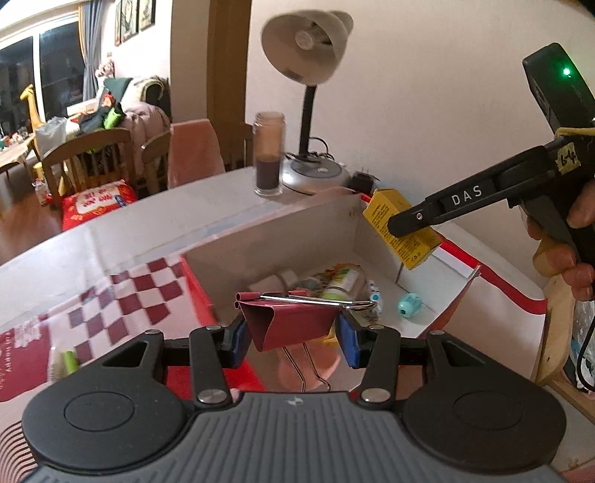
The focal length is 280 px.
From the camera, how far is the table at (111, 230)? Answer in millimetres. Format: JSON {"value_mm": 460}
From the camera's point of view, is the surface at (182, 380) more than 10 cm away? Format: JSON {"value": true}
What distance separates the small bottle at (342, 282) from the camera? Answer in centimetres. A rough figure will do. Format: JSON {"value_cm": 34}
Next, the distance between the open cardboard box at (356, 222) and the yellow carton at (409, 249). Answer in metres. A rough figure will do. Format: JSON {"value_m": 0.22}
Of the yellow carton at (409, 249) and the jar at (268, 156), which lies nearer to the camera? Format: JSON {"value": "yellow carton"}
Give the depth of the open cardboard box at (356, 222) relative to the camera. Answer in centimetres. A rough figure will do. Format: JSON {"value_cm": 43}
